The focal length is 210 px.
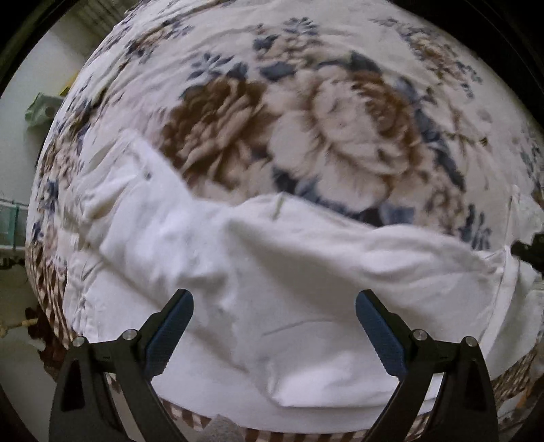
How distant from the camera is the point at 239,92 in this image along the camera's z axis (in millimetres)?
204

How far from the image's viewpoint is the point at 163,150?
0.21m

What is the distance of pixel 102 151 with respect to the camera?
17.4 cm

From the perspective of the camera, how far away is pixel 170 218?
15.2cm

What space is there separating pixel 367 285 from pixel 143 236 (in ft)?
0.58

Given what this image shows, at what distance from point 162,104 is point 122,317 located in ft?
0.94

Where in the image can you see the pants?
(306, 272)

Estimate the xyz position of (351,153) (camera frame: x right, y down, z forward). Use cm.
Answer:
(7.5, -7.6, 18.3)

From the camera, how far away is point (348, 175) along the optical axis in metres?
0.18

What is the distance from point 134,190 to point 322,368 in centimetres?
24.2

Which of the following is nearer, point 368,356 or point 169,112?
point 368,356

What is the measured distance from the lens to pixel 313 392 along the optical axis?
0.16 meters

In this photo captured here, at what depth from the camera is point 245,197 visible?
191 millimetres

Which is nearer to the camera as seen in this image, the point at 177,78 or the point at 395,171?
the point at 395,171

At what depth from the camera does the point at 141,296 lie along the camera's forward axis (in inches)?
7.77

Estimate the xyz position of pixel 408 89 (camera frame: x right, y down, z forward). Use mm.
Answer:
(175, -184, 181)

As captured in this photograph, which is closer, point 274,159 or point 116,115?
point 274,159

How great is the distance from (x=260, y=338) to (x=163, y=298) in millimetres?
92

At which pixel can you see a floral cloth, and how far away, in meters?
(340, 136), 0.186 meters
